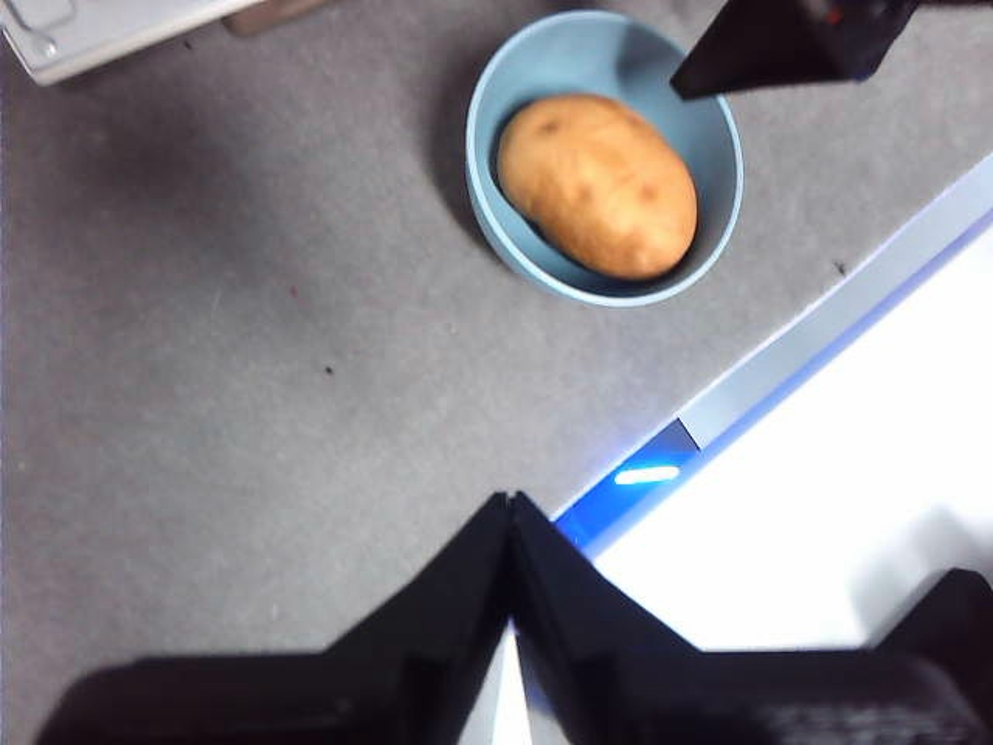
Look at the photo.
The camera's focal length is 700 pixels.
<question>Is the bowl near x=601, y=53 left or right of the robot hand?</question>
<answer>Right, judging by the image.</answer>
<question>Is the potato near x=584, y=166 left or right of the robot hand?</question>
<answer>Right, judging by the image.</answer>
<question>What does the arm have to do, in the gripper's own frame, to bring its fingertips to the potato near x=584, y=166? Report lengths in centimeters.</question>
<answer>It's 3.0 centimeters right, 4.9 centimeters up and 19.3 centimeters forward.</answer>
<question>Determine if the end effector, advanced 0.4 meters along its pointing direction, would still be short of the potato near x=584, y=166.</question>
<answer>no</answer>
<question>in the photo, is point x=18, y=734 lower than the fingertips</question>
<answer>Yes.</answer>
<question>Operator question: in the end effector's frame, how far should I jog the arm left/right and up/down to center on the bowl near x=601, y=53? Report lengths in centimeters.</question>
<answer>To line the gripper up with the bowl near x=601, y=53 in its own frame, it should move 3.9 centimeters right and 9.4 centimeters up.</answer>
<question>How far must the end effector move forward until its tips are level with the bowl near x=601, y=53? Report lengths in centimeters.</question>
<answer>23.1 centimeters more.</answer>
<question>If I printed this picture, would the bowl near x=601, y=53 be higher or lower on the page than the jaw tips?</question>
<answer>The bowl near x=601, y=53 is higher in the picture.</answer>
